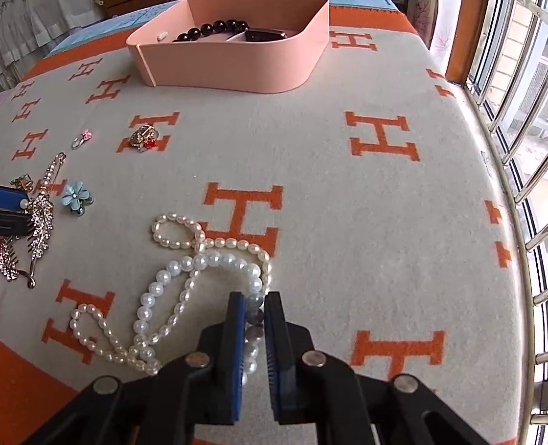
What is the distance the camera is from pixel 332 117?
7.89 inches

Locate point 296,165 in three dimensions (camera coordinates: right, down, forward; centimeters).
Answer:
(1.4, -3.5, 18.0)

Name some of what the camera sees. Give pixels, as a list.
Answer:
- pearl necklace (198,272)

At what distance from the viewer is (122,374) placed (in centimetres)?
12.4

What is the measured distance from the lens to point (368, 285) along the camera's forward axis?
0.138 metres

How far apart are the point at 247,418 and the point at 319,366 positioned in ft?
0.219

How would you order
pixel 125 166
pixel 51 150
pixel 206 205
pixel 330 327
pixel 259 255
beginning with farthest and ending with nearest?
pixel 51 150, pixel 125 166, pixel 206 205, pixel 259 255, pixel 330 327

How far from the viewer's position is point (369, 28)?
279 mm

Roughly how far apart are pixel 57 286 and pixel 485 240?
0.861ft

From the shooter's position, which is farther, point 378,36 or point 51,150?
point 378,36

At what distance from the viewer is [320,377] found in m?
0.068

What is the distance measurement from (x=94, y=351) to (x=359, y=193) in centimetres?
17.3

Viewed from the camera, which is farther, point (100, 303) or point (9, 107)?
point (9, 107)

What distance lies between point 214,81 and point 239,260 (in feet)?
0.529

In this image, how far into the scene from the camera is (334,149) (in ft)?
0.605

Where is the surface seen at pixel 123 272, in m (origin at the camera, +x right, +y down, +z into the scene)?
(-0.086, 0.029, 0.154)

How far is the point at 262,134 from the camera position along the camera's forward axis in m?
0.198

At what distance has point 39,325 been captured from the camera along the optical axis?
0.453 feet
